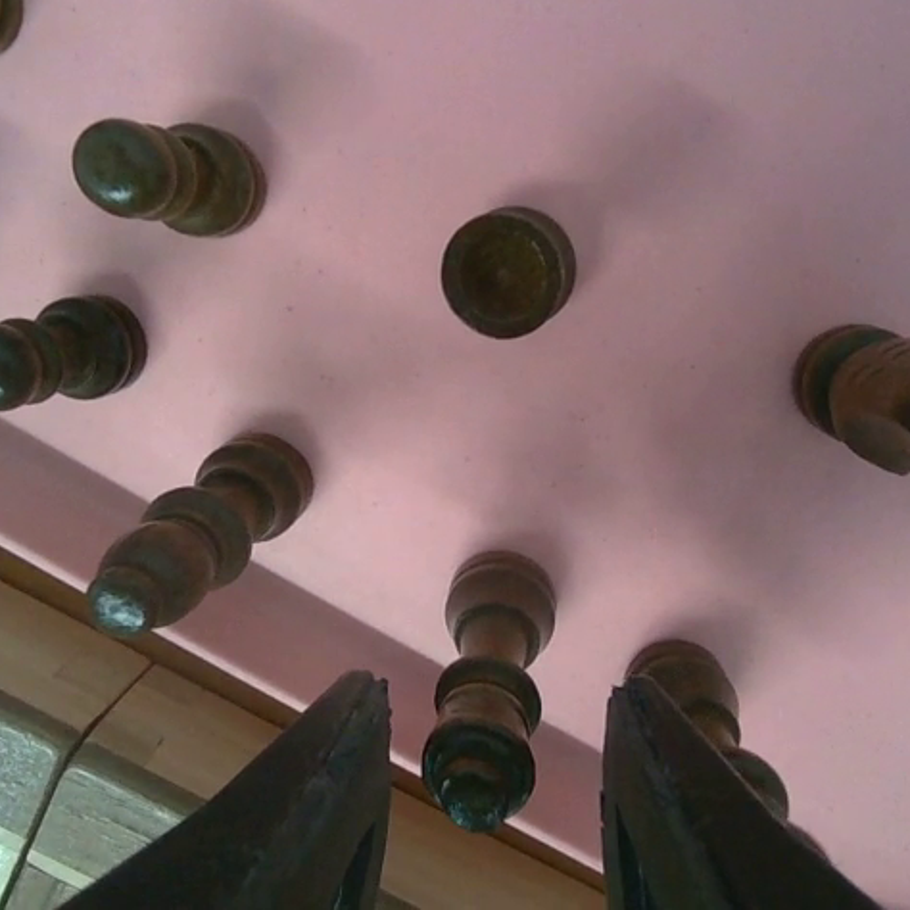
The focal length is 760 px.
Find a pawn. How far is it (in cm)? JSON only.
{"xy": [191, 175], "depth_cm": 9.2}
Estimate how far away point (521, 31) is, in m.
0.101
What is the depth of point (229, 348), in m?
0.117
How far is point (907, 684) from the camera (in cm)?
12.2
